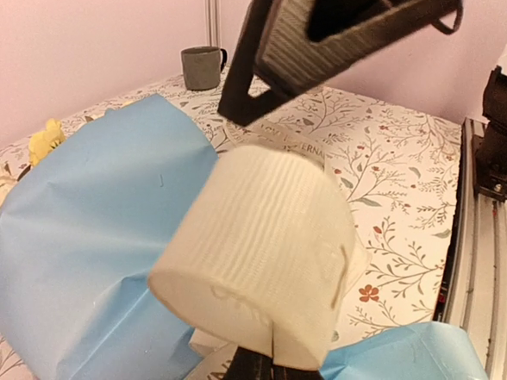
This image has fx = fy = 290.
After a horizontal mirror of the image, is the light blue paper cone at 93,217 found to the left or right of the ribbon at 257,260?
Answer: right
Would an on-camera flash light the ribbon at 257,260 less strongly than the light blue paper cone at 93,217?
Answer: no
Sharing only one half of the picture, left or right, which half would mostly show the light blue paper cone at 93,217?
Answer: left
